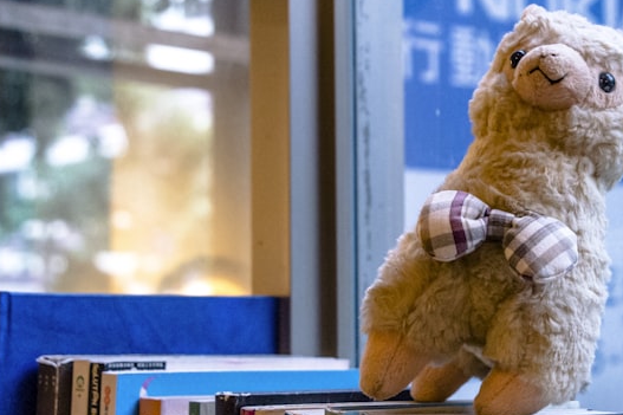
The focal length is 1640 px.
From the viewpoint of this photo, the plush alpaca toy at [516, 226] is 32.9 in away.
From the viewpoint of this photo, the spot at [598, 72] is 34.1 in away.
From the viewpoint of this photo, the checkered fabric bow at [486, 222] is 33.1 in away.
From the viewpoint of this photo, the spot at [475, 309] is 34.0 in away.
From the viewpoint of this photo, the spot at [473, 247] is 33.0 in away.
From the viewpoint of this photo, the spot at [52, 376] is 41.7 in away.
